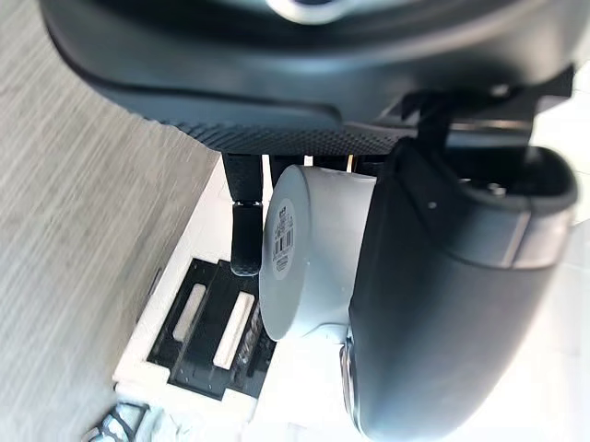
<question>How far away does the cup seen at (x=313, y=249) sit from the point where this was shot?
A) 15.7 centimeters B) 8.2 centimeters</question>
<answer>B</answer>
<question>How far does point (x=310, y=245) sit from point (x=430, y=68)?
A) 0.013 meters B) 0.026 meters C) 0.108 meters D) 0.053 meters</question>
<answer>D</answer>
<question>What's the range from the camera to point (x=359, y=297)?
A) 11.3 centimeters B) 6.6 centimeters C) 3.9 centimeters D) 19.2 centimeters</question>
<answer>B</answer>
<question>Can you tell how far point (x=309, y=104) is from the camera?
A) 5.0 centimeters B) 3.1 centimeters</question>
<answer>A</answer>
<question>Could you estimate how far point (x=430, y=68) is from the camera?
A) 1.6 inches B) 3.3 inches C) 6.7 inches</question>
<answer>A</answer>
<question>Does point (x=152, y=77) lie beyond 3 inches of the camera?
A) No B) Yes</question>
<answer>A</answer>
